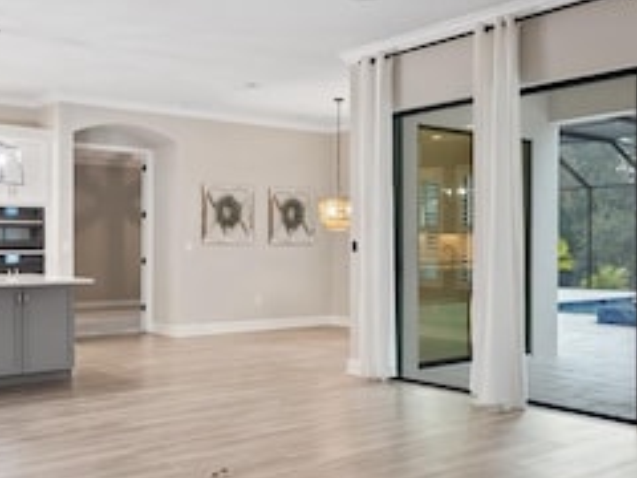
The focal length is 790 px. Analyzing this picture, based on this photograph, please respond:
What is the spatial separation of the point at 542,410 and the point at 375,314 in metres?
1.87

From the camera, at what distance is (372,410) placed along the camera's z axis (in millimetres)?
5857

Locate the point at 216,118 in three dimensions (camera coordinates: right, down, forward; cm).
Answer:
(-141, -167, 1096)

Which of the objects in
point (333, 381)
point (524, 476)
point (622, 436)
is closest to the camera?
point (524, 476)

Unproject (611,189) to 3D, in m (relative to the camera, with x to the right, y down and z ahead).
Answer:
(2.17, -0.36, 5.74)

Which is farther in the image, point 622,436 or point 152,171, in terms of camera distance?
point 152,171

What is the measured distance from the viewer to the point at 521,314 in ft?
19.6

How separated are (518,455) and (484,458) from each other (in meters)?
0.22

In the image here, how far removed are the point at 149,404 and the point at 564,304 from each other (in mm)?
3593

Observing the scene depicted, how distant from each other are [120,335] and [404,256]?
488 cm

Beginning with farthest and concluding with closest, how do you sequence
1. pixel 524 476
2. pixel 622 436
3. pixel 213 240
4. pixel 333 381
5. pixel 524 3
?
1. pixel 213 240
2. pixel 333 381
3. pixel 524 3
4. pixel 622 436
5. pixel 524 476

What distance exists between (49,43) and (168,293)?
4204 mm

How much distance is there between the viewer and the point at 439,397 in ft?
20.9

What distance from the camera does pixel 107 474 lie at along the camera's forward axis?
13.9 feet

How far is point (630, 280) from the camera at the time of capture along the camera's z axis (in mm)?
5522

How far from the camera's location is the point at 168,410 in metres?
5.84

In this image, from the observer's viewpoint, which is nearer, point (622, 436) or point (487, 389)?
point (622, 436)

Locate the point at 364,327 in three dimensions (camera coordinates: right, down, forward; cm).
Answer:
(44, 83, 732)

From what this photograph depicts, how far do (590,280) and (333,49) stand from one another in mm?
3229

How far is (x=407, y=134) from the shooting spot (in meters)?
7.38

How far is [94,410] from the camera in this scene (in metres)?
5.86

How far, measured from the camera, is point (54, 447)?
479 centimetres

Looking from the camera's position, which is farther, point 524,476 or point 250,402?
point 250,402
